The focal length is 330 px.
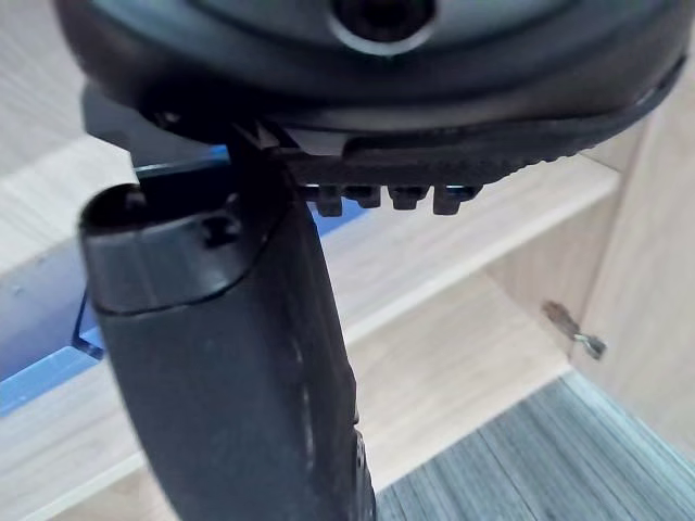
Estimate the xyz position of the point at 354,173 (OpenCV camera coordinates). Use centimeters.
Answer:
(0.0, -2.0, 7.0)

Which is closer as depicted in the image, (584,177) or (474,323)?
(584,177)

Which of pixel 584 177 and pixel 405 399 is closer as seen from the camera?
pixel 584 177

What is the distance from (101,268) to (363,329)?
18.7 cm

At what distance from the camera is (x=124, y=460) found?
0.223 meters

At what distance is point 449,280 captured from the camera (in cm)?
22.4

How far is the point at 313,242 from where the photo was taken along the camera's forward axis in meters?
0.070

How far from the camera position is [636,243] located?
24.6cm

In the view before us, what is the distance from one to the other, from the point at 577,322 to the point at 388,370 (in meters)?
0.306

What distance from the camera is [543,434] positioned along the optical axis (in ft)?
1.652

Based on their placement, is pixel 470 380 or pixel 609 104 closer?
pixel 609 104

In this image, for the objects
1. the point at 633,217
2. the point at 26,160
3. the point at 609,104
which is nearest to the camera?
the point at 609,104

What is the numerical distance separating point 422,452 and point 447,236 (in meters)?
0.395

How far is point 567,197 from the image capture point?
23.2 centimetres

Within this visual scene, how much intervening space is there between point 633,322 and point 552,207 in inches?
6.55

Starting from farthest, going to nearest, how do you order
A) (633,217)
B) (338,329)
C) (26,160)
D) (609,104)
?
(26,160), (633,217), (338,329), (609,104)

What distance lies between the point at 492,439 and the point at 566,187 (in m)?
0.442

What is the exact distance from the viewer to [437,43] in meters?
0.042

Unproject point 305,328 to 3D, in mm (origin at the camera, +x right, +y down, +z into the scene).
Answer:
(-9, 12, 62)

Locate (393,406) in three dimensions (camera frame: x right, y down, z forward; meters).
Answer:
(0.064, 0.233, 0.545)

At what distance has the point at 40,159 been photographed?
34.3 centimetres

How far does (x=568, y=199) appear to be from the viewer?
231mm

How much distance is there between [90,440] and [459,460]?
489 millimetres
